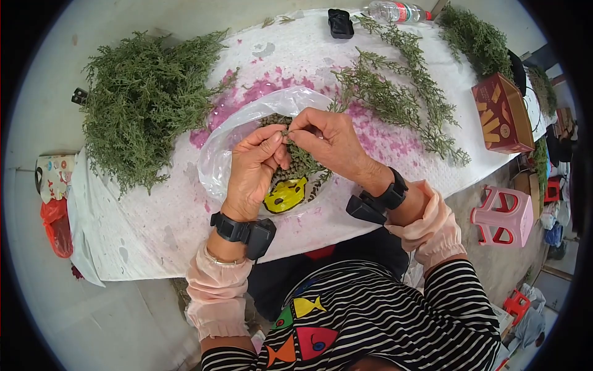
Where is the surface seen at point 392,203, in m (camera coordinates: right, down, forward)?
(0.138, 0.019, 0.242)

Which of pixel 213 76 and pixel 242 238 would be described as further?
pixel 213 76

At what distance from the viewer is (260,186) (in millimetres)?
269

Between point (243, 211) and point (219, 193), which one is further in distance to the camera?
point (219, 193)

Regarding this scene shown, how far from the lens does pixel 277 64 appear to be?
0.322 meters

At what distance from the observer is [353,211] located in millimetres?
268

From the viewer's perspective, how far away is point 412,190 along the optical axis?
0.250 m

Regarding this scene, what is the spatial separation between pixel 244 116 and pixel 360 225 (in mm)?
257

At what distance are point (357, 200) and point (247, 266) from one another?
20.9 cm

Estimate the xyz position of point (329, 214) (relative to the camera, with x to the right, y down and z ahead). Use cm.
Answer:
(5.8, 4.2, 31.7)

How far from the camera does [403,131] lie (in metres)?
0.306

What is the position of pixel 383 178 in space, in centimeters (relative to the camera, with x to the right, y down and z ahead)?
(11.5, -1.4, 22.8)

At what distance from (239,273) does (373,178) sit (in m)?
0.248

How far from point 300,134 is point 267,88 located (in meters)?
0.163

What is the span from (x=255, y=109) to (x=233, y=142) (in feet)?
0.252

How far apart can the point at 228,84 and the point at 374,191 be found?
0.327m

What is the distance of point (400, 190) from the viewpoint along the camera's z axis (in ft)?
0.769

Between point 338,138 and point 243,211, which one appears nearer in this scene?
point 338,138

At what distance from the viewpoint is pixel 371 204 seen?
26.6cm

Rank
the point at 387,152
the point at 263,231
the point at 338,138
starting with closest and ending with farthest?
the point at 338,138
the point at 263,231
the point at 387,152

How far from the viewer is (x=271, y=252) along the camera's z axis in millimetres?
326

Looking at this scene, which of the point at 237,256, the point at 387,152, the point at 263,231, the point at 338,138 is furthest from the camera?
the point at 387,152

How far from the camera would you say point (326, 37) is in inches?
12.52
